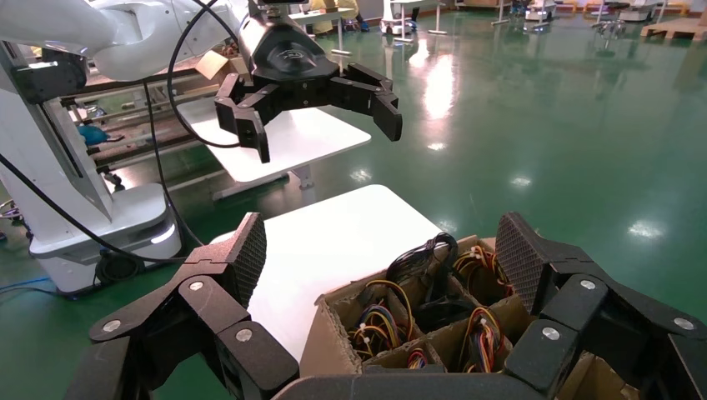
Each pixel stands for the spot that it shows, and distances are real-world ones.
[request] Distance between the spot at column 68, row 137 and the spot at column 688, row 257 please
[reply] distance from the spot at column 68, row 137 to the spot at column 688, row 257 is roughly 2.68 m
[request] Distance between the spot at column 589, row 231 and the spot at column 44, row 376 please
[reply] distance from the spot at column 589, row 231 to the spot at column 44, row 376 is roughly 2.46 m
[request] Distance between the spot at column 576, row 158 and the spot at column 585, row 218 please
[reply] distance from the spot at column 576, row 158 to the spot at column 585, row 218 is roughly 0.75 m
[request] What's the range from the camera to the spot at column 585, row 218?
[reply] The image puts the spot at column 585, row 218 at a depth of 1.95 m.
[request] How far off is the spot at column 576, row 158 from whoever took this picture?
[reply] Seen from the camera, the spot at column 576, row 158 lies at a depth of 2.52 m.
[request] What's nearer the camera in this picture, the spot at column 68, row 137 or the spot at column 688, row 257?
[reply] Of the spot at column 68, row 137 and the spot at column 688, row 257, the lower depth value goes to the spot at column 68, row 137.
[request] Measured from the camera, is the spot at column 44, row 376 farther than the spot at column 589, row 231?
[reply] no
